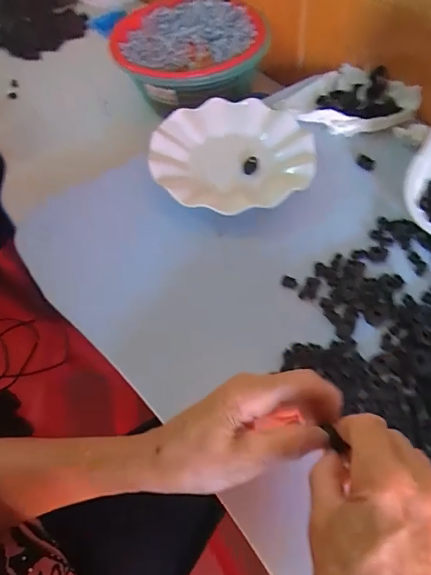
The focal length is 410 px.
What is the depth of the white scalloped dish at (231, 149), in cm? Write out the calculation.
Endpoints: (147, 156), (316, 156)
Actual span: about 19.4 cm
Apparent span = 316 - 147 = 169 px
Depth = focal length * actual span / apparent span = 410 * 19.4 / 169 = 47.1 cm
